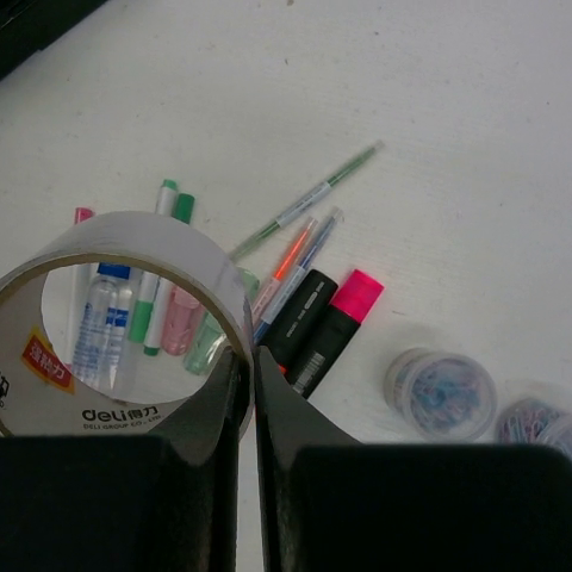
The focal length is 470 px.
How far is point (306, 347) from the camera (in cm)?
33.9
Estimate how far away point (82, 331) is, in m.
0.33
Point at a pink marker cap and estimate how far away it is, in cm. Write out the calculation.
Position in the image: (355, 298)
Endpoints: (345, 313), (370, 276)
Size in the image = √((370 - 345)² + (313 - 276)²) = 45 px
Real size ≈ 3.2 cm
Distance from the camera = focal length × real size / size in the image = 470 × 3.2 / 45 = 33.4 cm
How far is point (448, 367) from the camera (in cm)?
30.6
